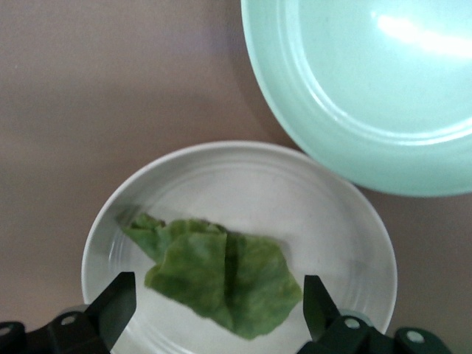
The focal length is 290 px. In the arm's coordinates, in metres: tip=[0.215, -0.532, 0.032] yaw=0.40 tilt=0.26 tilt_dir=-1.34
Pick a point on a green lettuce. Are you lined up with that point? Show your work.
Green lettuce: pixel (231, 276)
Going straight down, the gripper lands at: (220, 288)
Gap right in the picture: about 0.006 m
Gap up in the picture: about 0.001 m
Picture right, in the arm's axes = (cos(yaw), sin(yaw)) = (cos(0.40), sin(0.40)) = (0.921, 0.389)
Picture up, in the arm's axes = (-sin(yaw), cos(yaw)) = (-0.389, 0.921)
Move = gap right * picture right + gap up * picture up = 0.006 * (0.921, 0.389) + 0.001 * (-0.389, 0.921) = (0.005, 0.003) m
Goal = tip + move = (0.215, -0.532) + (0.005, 0.003) = (0.220, -0.529) m
Distance to move = sqrt(0.005^2 + 0.003^2) = 0.006 m
Lined up (within 0.02 m)? 0.006 < 0.02, so yes
